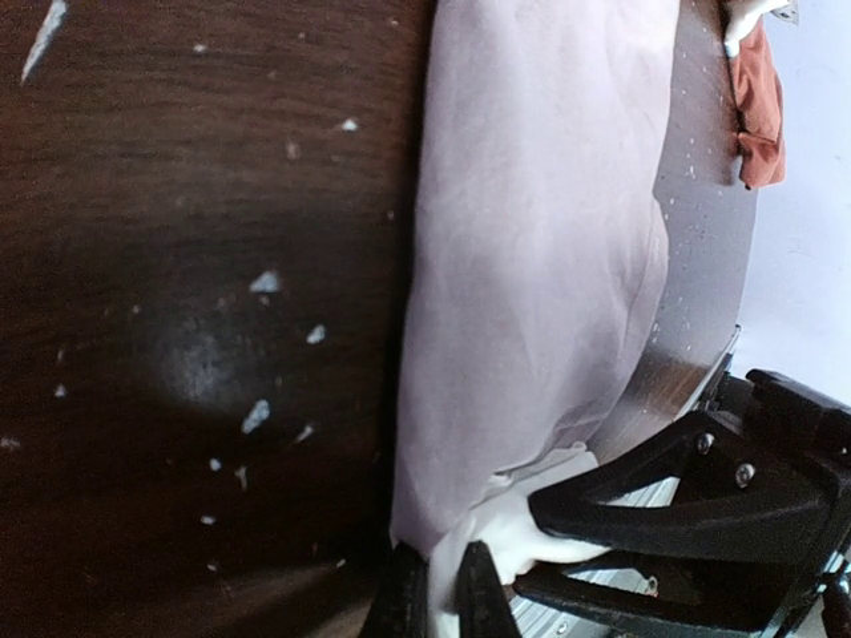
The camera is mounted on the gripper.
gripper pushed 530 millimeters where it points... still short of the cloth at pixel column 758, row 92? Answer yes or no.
no

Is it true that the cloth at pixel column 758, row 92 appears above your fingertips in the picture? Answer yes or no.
yes

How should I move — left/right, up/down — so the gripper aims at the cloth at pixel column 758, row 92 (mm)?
right 247, then up 151

